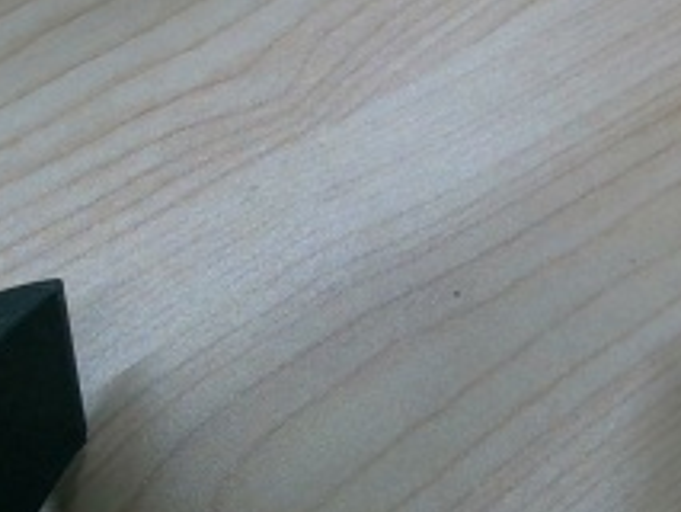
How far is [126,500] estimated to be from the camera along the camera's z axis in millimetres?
123

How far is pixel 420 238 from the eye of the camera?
14.4cm

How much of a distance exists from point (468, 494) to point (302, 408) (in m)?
0.04

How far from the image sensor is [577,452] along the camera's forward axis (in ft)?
0.42

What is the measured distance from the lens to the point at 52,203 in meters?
0.15

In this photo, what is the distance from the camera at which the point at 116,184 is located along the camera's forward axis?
0.487 feet

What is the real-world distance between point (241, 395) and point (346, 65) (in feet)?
0.26

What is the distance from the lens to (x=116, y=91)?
0.16 meters

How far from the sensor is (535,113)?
15.6cm

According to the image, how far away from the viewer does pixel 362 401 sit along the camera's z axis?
130 mm

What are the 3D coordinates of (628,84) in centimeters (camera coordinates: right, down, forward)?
(6.6, -3.9, 16.0)

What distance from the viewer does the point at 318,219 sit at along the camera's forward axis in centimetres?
14.5

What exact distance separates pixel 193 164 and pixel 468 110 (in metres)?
0.06

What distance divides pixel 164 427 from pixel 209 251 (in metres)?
0.04

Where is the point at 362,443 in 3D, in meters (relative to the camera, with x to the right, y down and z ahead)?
(0.004, 0.035, 0.127)

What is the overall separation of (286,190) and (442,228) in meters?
0.03

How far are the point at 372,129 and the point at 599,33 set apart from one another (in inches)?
2.38

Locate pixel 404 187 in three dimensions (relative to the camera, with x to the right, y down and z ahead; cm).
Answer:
(1.4, -1.4, 14.9)
